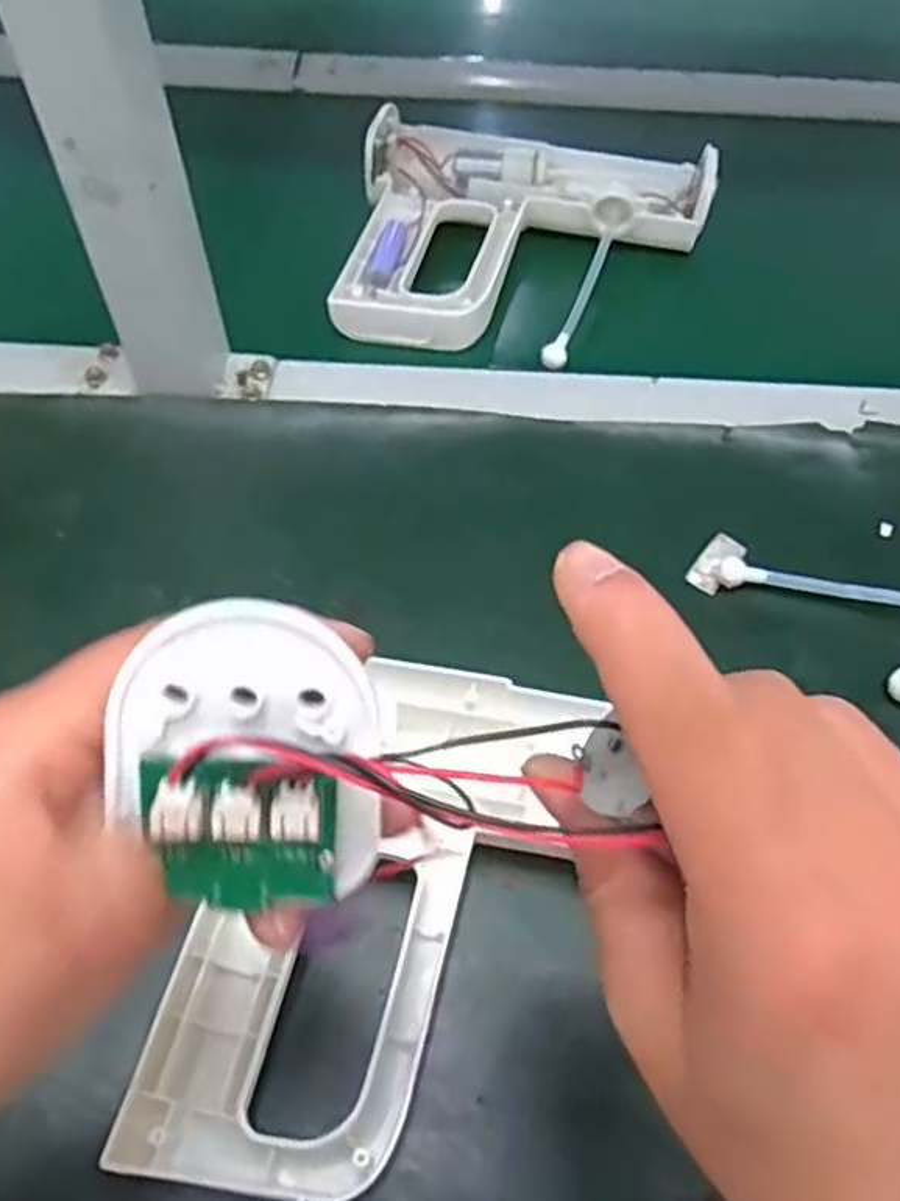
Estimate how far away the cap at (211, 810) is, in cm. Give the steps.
Opposite edges: (242, 598), (242, 911)
Physical size ≈ 5.6 cm
Size in pixels = 911 - 598 = 313 px
Focal length ≈ 920 px
Distance from the camera = focal length * physical size / size in pixels = 920 * 5.6 / 313 = 16.5 cm
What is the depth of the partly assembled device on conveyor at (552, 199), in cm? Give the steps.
Opposite edges: (364, 175), (708, 219)
Physical size ≈ 20.6 cm
Size in pixels = sqrt((708 - 364)^2 + (219 - 175)^2) = 347 px
Distance from the camera = focal length * physical size / size in pixels = 920 * 20.6 / 347 = 54.6 cm
